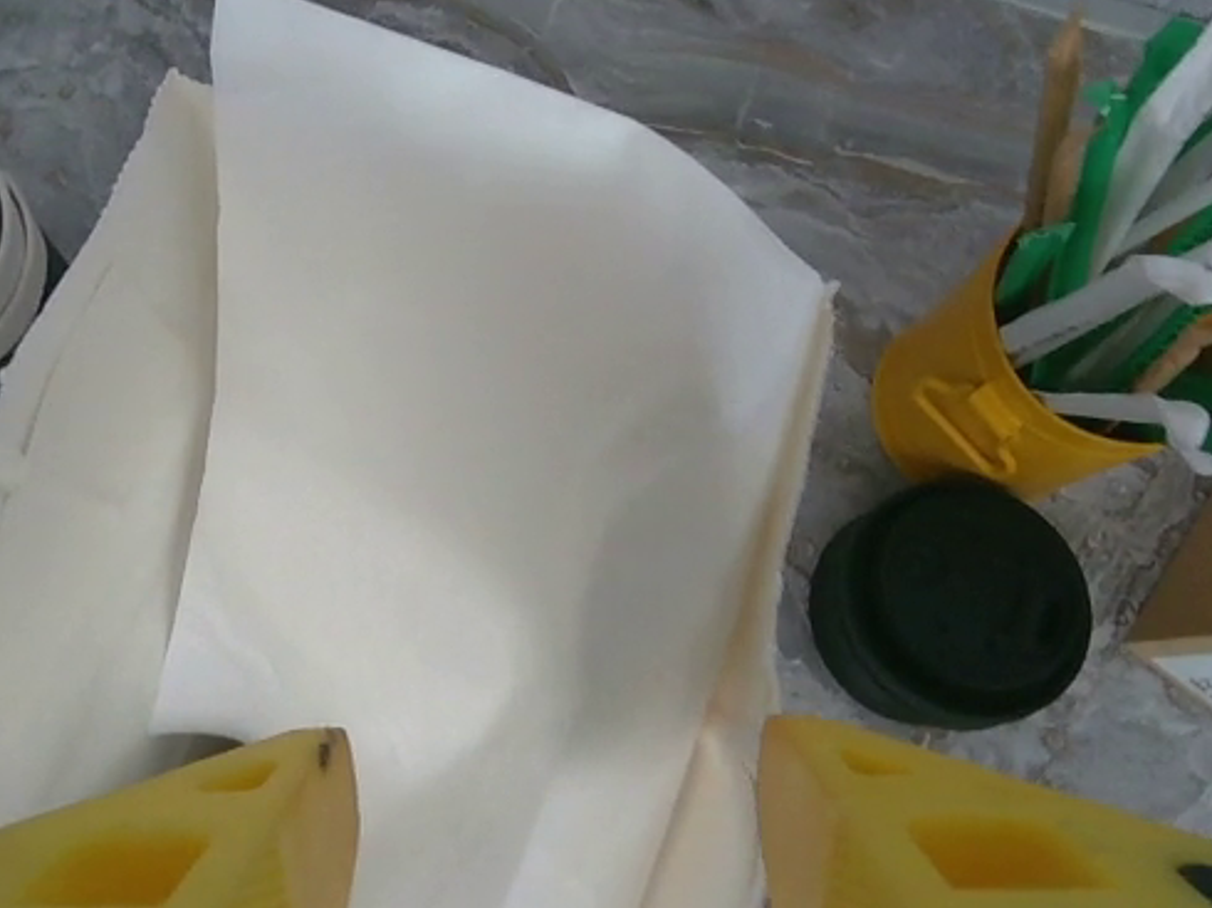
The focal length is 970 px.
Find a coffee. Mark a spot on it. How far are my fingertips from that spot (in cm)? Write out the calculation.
Where the fingertips would meet: at (558, 770), depth: about 9.3 cm
Coffee: at (953, 604), depth: about 33.7 cm
Forward = object depth - fingertip depth = 33.7 - 9.3 = 24.4 cm
Right of the fingertips: about 14.1 cm
Down from the fingertips: about 3.5 cm
Distance = sqrt(forward^2 + right^2 + down^2) = sqrt(24.4^2 + 14.1^2 + 3.5^2) = 28.4 cm
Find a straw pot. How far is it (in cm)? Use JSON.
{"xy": [978, 419], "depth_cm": 33.5}
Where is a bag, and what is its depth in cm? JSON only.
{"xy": [471, 429], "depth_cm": 16.8}
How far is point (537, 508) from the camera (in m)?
0.166
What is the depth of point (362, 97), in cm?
14.7
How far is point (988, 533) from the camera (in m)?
0.347
